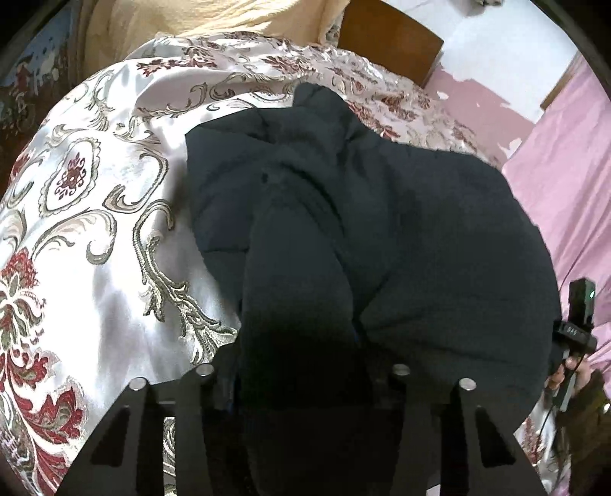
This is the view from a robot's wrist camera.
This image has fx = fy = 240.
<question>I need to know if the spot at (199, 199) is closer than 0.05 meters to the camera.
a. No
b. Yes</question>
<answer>a.</answer>
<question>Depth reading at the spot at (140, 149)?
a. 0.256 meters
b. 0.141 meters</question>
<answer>b.</answer>
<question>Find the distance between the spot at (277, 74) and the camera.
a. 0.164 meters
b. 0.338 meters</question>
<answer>b.</answer>
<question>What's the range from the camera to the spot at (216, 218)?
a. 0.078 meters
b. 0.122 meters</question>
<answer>b.</answer>
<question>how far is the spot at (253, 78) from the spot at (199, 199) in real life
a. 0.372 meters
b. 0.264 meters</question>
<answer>b.</answer>
